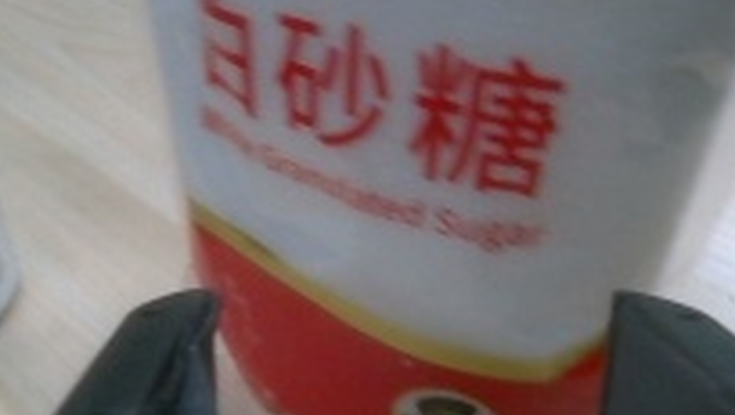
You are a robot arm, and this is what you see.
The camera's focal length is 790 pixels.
Depth estimate for the spot at pixel (509, 117), please. Use centimetres. -> approx. 12.0 centimeters
Find the sugar pouch and give the pixel. It may not be in the frame, in which case answer "skip". -> (477, 153)
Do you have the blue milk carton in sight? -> no
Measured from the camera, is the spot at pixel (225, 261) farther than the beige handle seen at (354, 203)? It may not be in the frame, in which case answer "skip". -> skip
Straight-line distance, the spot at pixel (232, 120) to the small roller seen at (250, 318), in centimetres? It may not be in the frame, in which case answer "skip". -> skip
